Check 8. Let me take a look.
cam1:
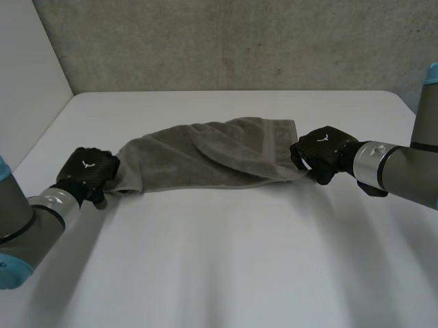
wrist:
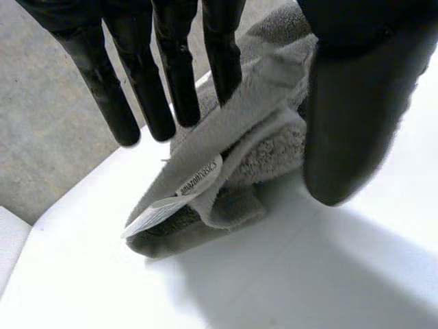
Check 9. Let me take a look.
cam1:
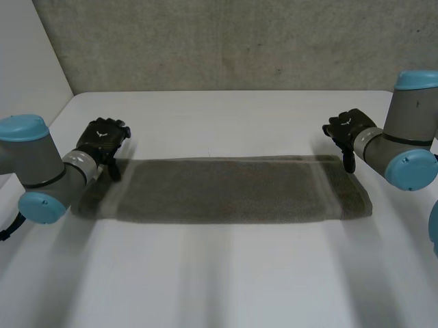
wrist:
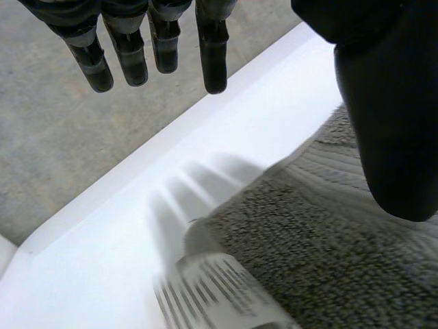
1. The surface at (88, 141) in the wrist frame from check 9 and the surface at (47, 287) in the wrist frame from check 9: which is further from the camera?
The surface at (88, 141) in the wrist frame from check 9.
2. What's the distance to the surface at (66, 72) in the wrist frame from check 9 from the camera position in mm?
Approx. 454 mm.
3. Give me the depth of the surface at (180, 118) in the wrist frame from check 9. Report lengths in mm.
Approx. 524 mm.
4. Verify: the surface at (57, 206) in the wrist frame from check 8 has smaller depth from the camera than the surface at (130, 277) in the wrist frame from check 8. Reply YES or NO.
NO.
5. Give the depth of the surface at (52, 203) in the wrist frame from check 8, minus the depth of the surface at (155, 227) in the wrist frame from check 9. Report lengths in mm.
350 mm.
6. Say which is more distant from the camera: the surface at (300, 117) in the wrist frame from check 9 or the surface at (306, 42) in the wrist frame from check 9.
The surface at (306, 42) in the wrist frame from check 9.
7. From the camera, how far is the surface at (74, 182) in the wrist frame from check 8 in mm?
Approx. 594 mm.
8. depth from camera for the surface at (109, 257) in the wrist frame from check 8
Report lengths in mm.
Approx. 263 mm.
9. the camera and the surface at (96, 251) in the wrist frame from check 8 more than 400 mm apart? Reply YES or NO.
NO.
